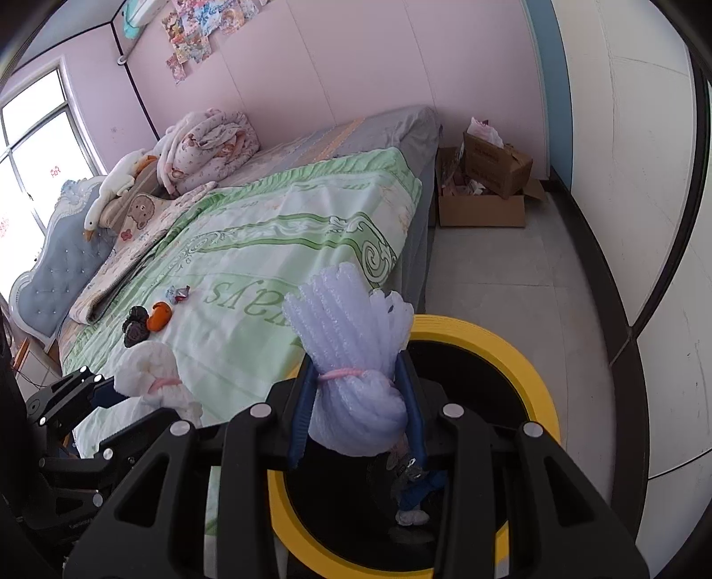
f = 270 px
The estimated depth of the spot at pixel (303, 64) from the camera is 117.1 cm.
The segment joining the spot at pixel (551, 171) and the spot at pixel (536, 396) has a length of 151.3 cm.
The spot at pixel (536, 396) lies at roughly 18.6 cm from the camera.
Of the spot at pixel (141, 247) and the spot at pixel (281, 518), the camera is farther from the spot at pixel (141, 247).
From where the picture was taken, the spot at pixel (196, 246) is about 65.8 cm away.
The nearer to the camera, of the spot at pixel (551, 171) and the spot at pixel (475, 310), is the spot at pixel (475, 310).
